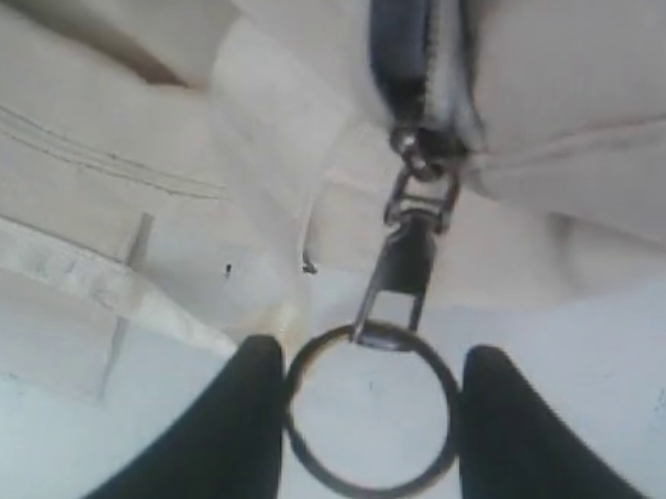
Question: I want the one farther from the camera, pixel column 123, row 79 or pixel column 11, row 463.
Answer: pixel column 11, row 463

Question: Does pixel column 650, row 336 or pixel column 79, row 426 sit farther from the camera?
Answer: pixel column 79, row 426

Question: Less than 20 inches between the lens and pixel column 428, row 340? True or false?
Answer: true

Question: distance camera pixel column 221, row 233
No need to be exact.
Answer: 12 inches

